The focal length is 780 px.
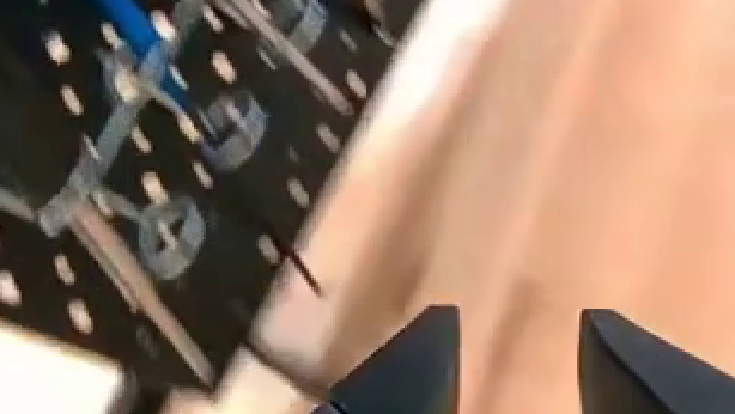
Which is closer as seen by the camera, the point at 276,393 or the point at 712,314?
the point at 712,314

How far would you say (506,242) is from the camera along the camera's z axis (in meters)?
0.27

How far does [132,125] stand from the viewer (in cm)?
25.5

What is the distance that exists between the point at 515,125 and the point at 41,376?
373 mm

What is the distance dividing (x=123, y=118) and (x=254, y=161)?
0.05 metres

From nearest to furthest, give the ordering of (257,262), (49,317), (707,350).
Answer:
1. (707,350)
2. (49,317)
3. (257,262)

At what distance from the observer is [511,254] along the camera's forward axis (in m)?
0.26

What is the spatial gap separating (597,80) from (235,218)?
0.456 ft

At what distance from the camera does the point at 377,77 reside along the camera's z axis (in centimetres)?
31.1

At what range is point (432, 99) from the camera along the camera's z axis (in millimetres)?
340

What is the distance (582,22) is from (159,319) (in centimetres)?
18.9

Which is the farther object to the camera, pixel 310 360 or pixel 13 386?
pixel 13 386

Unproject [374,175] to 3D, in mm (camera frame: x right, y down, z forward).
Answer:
(4, -14, 346)

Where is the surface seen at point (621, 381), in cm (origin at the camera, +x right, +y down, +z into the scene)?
(2.8, 1.9, 8.2)

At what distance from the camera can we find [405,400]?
7.6 cm

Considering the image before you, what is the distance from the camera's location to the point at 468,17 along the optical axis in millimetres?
351

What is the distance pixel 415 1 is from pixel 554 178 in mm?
102

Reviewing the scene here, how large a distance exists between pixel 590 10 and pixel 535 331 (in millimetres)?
130

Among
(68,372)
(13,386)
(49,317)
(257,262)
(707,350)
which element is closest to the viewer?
(707,350)

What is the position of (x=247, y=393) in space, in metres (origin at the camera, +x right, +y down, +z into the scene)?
(-0.050, 0.079, 0.337)

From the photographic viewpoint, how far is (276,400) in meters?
0.32

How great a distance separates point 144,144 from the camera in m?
0.26

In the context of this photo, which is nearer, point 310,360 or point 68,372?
point 310,360
